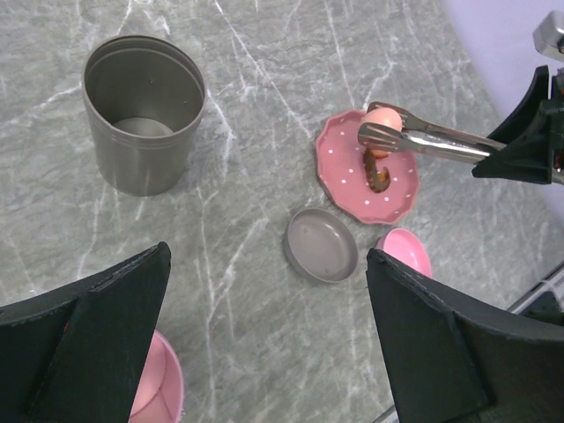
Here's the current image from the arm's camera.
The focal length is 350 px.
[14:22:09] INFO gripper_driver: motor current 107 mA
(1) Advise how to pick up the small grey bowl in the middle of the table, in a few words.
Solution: Grip its rim gently from above.
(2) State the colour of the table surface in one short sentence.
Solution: The table surface is grey with lighter veins.
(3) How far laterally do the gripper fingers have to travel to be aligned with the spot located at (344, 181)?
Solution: 4.0 inches right
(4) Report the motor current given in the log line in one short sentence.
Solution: The logged motor current is 107 mA.
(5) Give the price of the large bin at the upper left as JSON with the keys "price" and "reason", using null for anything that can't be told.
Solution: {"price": null, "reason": "The price can't be told from the photo."}
